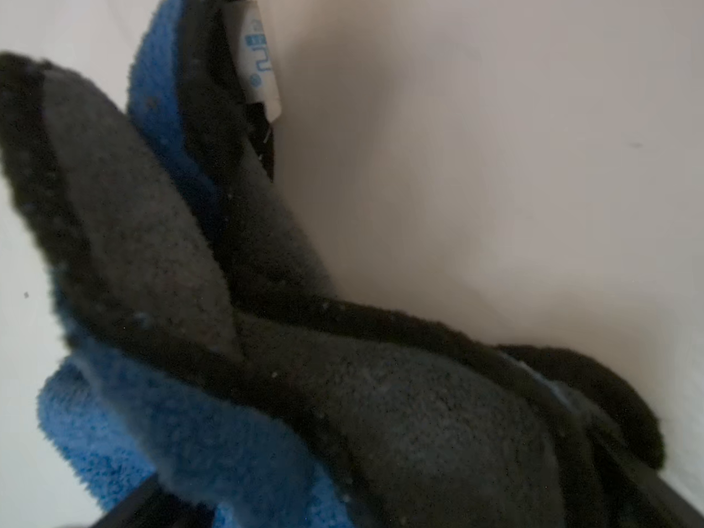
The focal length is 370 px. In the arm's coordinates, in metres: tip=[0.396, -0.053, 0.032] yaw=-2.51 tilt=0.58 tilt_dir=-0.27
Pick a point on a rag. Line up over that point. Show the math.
Rag: pixel (216, 453)
Where the gripper would land: (433, 410)
Gap right in the picture ≈ -0.013 m
Gap up in the picture ≈ 0.021 m (measured in the arm's xy plane; from this camera angle, the point appears below the landing spot)
Picture right, in the arm's axes = (cos(yaw), sin(yaw)) = (cos(-2.51), sin(-2.51)) = (-0.807, -0.590)
Picture up, in the arm's axes = (-sin(yaw), cos(yaw)) = (0.590, -0.807)
Move = gap right * picture right + gap up * picture up = -0.013 * (-0.807, -0.590) + 0.021 * (0.590, -0.807) = (0.023, -0.009) m
New position = tip + move = (0.396, -0.053) + (0.023, -0.009) = (0.419, -0.062) m
Length of the move = sqrt(0.023^2 + (-0.009)^2) = 0.025 m
Lined up before moving (within 0.02 m)? 0.025 >= 0.02, so no
